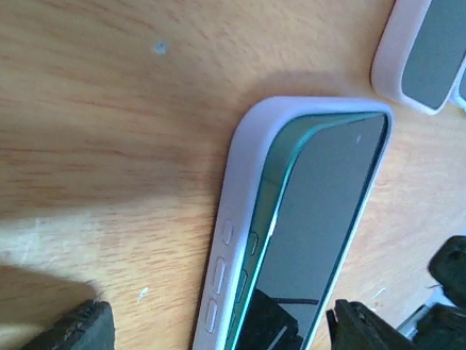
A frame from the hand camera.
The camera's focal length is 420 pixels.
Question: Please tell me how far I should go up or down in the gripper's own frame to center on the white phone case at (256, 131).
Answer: The gripper should go 1.5 inches up.

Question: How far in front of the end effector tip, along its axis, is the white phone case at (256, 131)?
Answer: It's 1.0 inches.

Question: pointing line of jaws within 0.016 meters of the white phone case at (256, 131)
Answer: no

